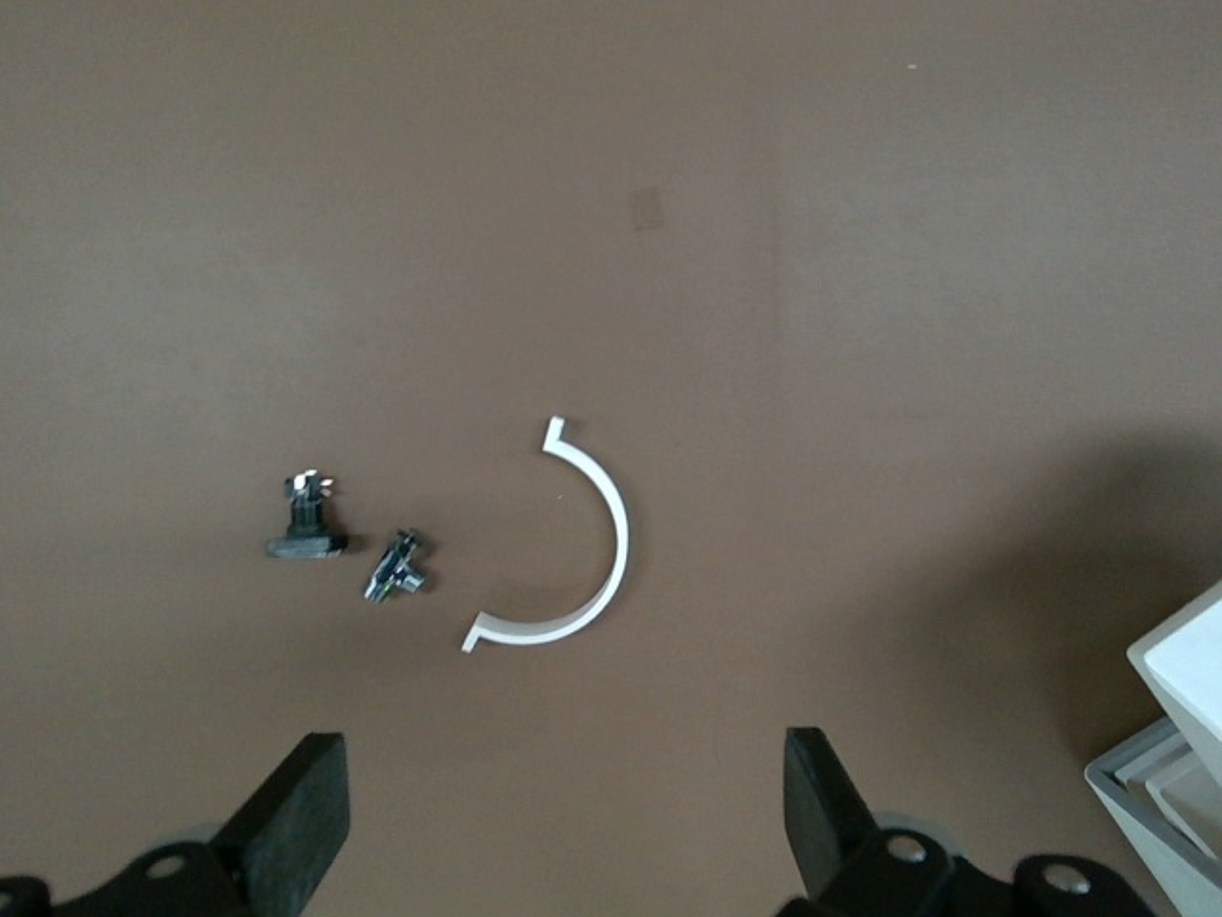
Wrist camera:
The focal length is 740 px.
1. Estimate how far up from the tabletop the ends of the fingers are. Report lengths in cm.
40.9 centimeters.
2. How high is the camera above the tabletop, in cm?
56.3 centimeters.
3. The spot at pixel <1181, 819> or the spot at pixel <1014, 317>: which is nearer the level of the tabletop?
The spot at pixel <1014, 317>.
